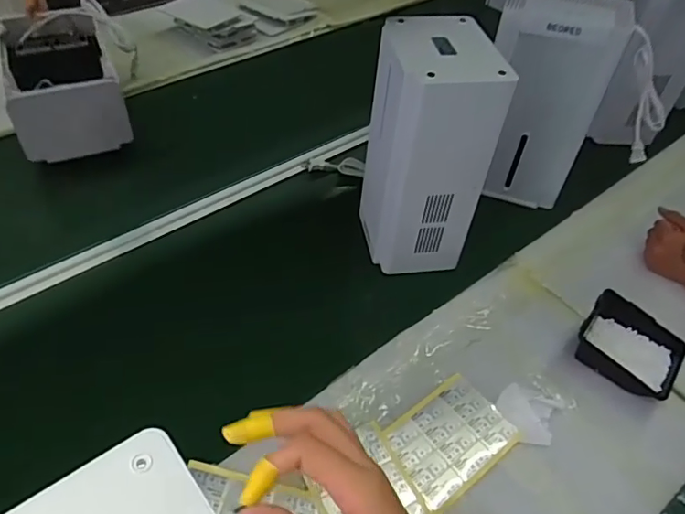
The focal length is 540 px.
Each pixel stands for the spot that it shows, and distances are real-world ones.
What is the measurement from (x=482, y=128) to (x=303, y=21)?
93.4cm

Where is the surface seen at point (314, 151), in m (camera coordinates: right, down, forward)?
(-0.057, -0.211, 1.080)

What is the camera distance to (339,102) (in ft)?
5.245

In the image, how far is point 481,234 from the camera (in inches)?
42.66

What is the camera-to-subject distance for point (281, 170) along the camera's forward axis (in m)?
1.064

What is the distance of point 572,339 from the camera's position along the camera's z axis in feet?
2.621

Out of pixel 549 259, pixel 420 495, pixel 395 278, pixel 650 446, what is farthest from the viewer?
pixel 549 259

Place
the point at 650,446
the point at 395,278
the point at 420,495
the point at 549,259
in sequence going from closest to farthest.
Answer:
the point at 420,495 → the point at 650,446 → the point at 395,278 → the point at 549,259

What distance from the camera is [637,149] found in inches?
40.00

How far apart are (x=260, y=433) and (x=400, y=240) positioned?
23.13 inches

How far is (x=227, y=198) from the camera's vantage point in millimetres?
983

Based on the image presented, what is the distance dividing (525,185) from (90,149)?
33.12 inches

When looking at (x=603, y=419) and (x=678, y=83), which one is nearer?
(x=603, y=419)

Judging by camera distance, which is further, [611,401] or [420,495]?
[611,401]

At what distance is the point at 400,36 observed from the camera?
2.468 ft

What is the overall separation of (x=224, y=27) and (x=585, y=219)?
0.937 m

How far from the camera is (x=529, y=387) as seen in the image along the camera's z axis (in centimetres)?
76.2

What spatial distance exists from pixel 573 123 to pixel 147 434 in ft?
2.870

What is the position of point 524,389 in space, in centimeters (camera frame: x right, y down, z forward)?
(25.3, 18.4, 75.7)

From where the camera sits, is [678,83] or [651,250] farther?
[678,83]

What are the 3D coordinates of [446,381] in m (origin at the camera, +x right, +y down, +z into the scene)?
(0.148, 0.177, 0.767)

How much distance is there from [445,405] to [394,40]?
1.658ft

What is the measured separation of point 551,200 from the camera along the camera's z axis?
3.446 feet
